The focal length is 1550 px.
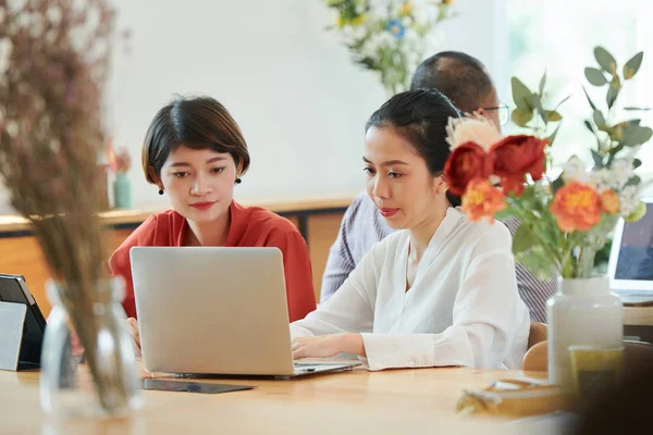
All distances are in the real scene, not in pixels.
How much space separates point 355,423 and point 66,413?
385mm

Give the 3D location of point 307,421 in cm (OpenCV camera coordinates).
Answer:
(-3, 28, 212)

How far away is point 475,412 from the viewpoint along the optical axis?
87.9 inches

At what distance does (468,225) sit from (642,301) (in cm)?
111

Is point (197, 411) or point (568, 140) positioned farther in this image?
point (568, 140)

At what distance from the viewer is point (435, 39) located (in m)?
8.31

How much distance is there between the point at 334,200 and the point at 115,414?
4854 mm

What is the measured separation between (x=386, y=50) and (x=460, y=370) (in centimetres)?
485

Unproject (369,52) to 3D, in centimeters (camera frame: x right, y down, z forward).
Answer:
(22, -83, 783)

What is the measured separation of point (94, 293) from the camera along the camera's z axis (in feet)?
6.45

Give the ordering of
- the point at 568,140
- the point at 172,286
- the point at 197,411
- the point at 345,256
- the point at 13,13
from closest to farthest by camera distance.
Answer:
the point at 13,13, the point at 197,411, the point at 172,286, the point at 345,256, the point at 568,140

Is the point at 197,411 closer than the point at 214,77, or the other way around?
the point at 197,411

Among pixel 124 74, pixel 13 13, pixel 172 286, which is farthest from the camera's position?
pixel 124 74

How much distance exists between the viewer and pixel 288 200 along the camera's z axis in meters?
6.72

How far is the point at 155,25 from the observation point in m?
6.84

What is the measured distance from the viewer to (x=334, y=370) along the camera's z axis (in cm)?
302

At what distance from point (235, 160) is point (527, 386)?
184 centimetres

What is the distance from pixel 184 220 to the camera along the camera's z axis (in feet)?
13.9

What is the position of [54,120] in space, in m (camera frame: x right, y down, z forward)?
(-0.33, -0.12, 1.90)

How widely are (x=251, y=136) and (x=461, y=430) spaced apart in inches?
221

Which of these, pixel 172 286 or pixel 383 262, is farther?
pixel 383 262

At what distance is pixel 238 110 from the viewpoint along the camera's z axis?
7338 millimetres

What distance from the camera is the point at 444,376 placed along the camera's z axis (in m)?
2.87
